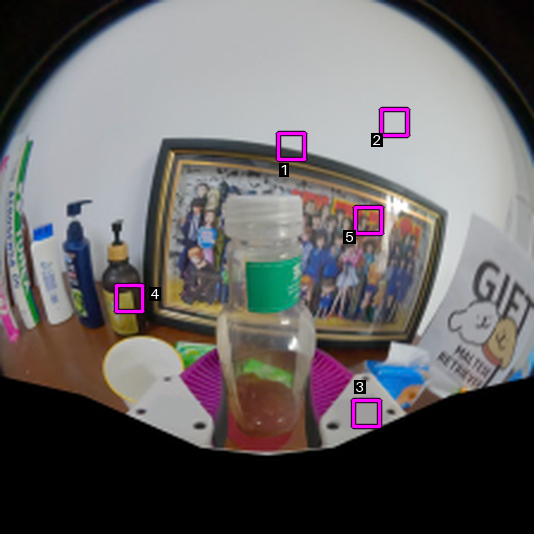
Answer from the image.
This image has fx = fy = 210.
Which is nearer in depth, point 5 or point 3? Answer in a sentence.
Point 3 is closest.
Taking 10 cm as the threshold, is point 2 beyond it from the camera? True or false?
True
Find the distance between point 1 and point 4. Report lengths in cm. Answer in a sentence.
The distance is about 38.6 cm.
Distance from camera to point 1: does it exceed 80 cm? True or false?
False
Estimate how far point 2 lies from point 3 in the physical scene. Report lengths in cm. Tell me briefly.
Roughly 52.2 cm in a straight line.
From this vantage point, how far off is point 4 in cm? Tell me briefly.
Roughly 27.1 cm from the viewpoint.
